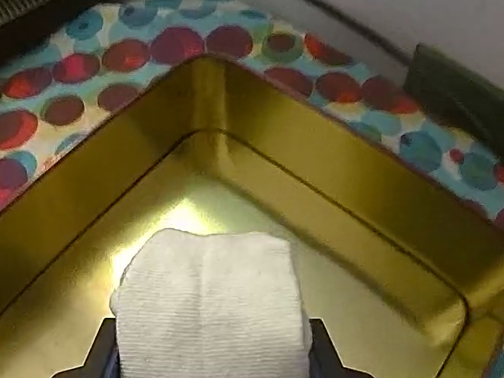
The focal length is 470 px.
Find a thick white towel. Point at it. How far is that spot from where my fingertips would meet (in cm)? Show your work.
Where the fingertips would meet: at (214, 342), depth ≈ 12.9 cm
Thick white towel: at (210, 318), depth ≈ 10.6 cm
Ahead = object depth - fingertip depth = 10.6 - 12.9 = -2.3 cm
Right of the fingertips ≈ -0.1 cm
Down from the fingertips ≈ -1.2 cm
Distance = sqrt(ahead^2 + right^2 + down^2) = sqrt((-2.3)^2 + (-0.1)^2 + (-1.2)^2) = 2.6 cm
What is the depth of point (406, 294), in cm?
18.0
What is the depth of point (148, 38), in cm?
26.3
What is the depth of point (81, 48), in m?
0.264
